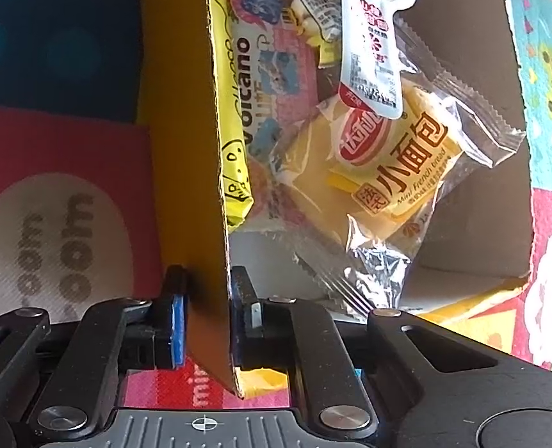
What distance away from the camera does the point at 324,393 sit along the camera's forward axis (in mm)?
71

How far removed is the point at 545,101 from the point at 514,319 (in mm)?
215

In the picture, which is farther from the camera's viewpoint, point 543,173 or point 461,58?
point 543,173

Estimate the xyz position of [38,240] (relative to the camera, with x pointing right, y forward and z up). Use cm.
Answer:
(-10.2, 19.0, -0.9)

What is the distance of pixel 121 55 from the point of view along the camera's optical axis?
0.206m

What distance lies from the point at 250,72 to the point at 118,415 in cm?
14.9

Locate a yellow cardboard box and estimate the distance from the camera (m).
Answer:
(182, 99), 0.155 m

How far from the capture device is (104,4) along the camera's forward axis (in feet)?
0.655

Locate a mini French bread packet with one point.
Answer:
(387,164)

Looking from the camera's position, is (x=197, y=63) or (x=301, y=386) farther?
(x=197, y=63)

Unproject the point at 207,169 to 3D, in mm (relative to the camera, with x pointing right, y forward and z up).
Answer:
(-20, 137, 16)

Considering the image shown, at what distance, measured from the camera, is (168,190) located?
179 millimetres

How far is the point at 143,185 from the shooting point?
0.699 feet

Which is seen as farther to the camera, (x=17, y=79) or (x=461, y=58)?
(x=461, y=58)

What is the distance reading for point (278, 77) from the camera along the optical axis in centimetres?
18.5

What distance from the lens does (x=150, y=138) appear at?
0.205 meters

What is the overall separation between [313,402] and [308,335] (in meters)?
0.023

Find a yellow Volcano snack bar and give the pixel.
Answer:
[235,99]

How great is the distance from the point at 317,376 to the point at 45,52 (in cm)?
18.6

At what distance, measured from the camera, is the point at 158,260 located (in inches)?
8.53
